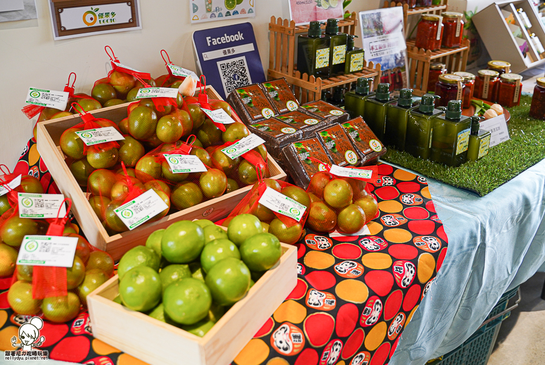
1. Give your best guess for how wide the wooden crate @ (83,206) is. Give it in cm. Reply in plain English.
Width-wise, the wooden crate @ (83,206) comes in at 34.9 cm.
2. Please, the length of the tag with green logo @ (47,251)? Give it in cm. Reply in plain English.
Based on the photo, the length of the tag with green logo @ (47,251) is estimated at 9.0 cm.
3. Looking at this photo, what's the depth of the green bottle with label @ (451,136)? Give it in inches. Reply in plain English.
The green bottle with label @ (451,136) appears at a camera distance of 56.5 in.
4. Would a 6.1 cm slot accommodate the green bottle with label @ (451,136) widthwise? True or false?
false
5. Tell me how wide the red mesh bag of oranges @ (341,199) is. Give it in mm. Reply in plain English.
The width across the red mesh bag of oranges @ (341,199) works out to 137 mm.
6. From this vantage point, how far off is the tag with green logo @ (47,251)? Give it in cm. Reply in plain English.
The range from the camera to the tag with green logo @ (47,251) is 100.8 cm.
